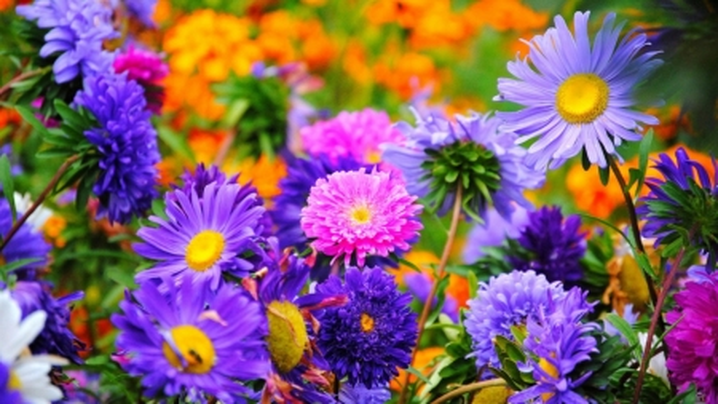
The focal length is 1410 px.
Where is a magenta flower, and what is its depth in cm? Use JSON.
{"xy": [361, 216], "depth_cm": 51.9}
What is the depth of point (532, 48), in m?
0.52
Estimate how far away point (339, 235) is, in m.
0.52
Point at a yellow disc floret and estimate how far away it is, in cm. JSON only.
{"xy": [286, 336], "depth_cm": 47.3}
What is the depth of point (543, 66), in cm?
52.1
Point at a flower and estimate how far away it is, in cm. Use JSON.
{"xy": [576, 91], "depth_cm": 52.2}
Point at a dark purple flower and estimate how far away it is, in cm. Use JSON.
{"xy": [122, 146], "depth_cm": 56.9}
